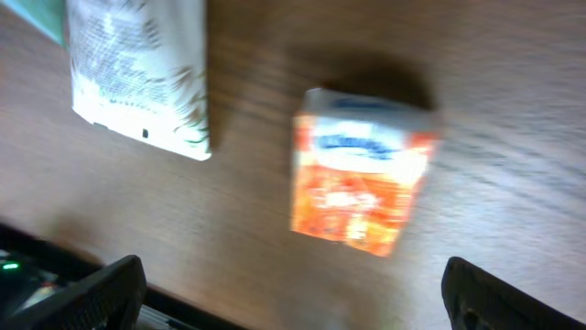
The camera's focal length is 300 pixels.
For alignment with the mint-green soft packet, would you move the gripper left or right? Answer: Pretty sure it's left.
how much distance between gripper fingers and the orange pack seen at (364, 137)
Measure in mm. Answer: approx 56 mm
The mint-green soft packet: how far in front of the fingers, along the direction the hand points? Measure in mm. Answer: 63 mm along the approach axis.
